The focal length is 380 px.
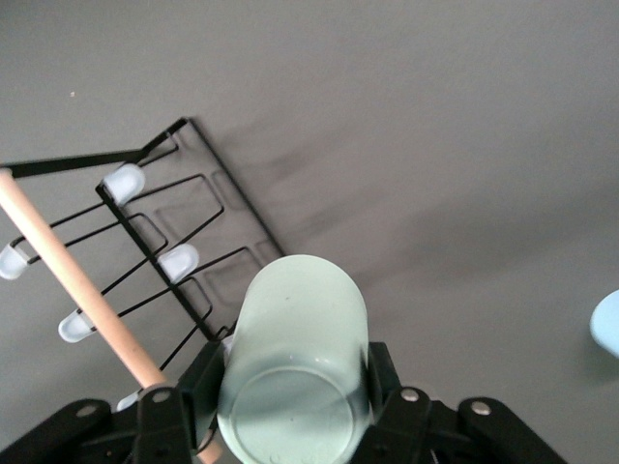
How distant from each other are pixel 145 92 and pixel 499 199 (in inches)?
14.43

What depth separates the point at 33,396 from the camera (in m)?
0.48

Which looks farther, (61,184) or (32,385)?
(32,385)

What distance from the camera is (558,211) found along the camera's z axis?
14.33 inches

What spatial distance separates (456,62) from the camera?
1.109 feet

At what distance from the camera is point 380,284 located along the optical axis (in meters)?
0.40

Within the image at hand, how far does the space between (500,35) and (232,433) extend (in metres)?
0.37

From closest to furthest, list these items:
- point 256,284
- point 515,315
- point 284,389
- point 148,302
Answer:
1. point 284,389
2. point 256,284
3. point 515,315
4. point 148,302

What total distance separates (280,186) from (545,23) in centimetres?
27.8

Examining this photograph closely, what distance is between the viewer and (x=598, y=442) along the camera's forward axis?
1.395 feet

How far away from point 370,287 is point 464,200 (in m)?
0.13

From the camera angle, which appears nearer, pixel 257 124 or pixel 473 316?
pixel 257 124

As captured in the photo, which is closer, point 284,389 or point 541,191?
point 284,389

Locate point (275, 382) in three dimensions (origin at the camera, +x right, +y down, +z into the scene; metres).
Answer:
(-0.013, 0.051, 0.129)

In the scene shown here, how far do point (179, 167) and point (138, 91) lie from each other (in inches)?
3.29

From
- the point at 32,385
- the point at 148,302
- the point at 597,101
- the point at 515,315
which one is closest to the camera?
the point at 597,101

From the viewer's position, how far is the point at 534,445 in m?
0.09

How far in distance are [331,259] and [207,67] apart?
227 mm

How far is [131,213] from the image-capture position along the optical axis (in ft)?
1.33

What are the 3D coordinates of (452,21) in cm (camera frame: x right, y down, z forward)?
(12.5, -18.8, 33.0)

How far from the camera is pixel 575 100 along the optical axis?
33.7 centimetres

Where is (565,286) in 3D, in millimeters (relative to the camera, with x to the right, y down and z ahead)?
(261, 55, 382)

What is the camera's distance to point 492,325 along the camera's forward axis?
401 mm
